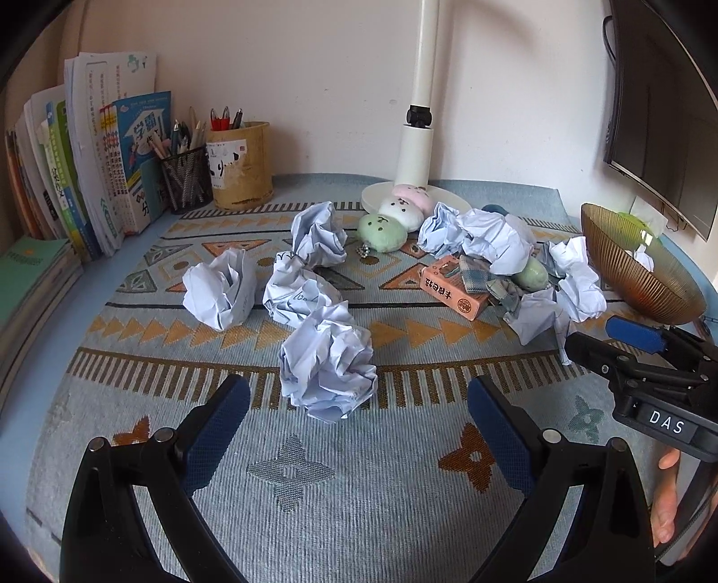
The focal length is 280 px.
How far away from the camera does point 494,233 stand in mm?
197

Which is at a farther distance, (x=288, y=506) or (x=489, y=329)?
(x=489, y=329)

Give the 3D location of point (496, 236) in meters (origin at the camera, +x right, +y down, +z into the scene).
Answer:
(0.112, -0.051, 0.196)

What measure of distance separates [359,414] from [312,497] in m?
0.055

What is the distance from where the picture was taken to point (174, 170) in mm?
326

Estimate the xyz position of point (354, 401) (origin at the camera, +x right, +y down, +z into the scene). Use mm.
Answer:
(-1, 49, 126)

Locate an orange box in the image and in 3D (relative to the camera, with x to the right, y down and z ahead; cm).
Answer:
(453, 292), at (7.7, -0.6, 20.8)

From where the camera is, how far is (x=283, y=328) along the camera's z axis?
0.195m

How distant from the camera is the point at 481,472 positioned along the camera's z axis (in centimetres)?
11.8

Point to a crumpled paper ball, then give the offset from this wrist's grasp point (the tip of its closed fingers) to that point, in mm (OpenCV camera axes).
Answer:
[328,363], offset (-13, -5, -6)

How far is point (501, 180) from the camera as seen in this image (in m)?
0.433

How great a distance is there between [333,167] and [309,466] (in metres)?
0.430

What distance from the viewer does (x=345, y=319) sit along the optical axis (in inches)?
5.67

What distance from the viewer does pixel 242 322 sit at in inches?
7.46

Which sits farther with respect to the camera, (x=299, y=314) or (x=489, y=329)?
(x=489, y=329)

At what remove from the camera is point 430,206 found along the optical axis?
0.295 metres

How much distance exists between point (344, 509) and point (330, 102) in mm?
476

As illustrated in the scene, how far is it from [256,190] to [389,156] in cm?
22.1

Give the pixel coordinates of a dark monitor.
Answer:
(664,112)

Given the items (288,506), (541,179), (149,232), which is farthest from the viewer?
(541,179)
